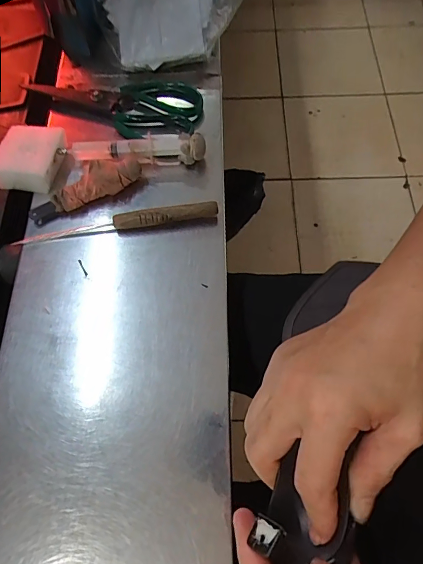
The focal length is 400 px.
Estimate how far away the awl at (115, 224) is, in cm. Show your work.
Opposite edges: (12, 242), (218, 214)
Physical size across the line of sight ≈ 20.1 cm
Apparent size = √((218 − 12)² + (242 − 214)²) = 208 px
Depth = focal length × physical size / apparent size = 400 × 20.1 / 208 = 38.7 cm
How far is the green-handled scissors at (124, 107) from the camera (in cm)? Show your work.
Opposite edges: (26, 90), (194, 87)
Physical size across the line of sight ≈ 19.6 cm
Apparent size = √((194 − 26)² + (90 − 87)²) = 168 px
Depth = focal length × physical size / apparent size = 400 × 19.6 / 168 = 46.7 cm
